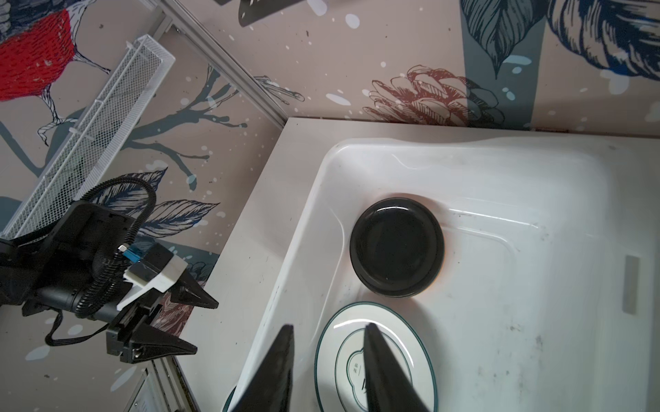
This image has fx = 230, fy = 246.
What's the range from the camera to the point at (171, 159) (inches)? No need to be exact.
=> Its depth is about 23 in.
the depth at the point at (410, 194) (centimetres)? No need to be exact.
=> It's about 40 cm away.
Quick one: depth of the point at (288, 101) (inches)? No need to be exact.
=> About 27 in.
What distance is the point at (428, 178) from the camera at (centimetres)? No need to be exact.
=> Roughly 33 cm from the viewpoint.
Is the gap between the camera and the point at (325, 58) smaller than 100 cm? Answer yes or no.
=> Yes.
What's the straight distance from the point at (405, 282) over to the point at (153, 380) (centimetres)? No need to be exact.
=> Roughly 74 cm in a straight line.
